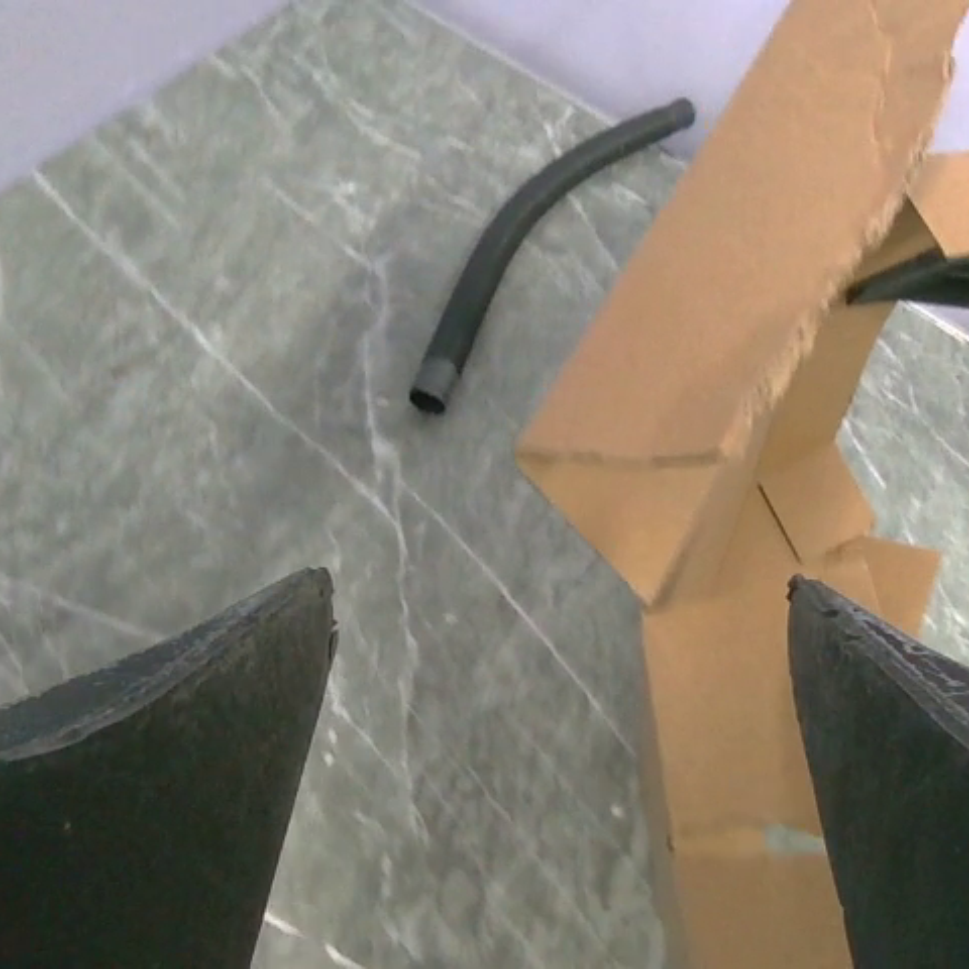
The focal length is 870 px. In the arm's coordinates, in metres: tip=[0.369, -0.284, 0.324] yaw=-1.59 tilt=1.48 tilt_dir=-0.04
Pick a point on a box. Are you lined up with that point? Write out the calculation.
Box: pixel (729, 384)
Spot straight below the gripper: (393, 883)
Error right in the image: about 0.051 m
Error up in the image: about 0.084 m
Image right, in the arm's axes = (cos(yaw), sin(yaw)) = (cos(-1.59), sin(-1.59)) = (-0.019, -1.000)
Image up, in the arm's axes = (-sin(yaw), cos(yaw)) = (1.000, -0.019)
Move = error right * image right + error up * image up = 0.051 * (-0.019, -1.000) + 0.084 * (1.000, -0.019) = (0.083, -0.053) m
Goal = tip + move = (0.369, -0.284) + (0.083, -0.053) = (0.452, -0.337) m
Length of the move = sqrt(0.083^2 + (-0.053)^2) = 0.098 m
Lined up (within 0.02 m)? 0.098 >= 0.02, so no
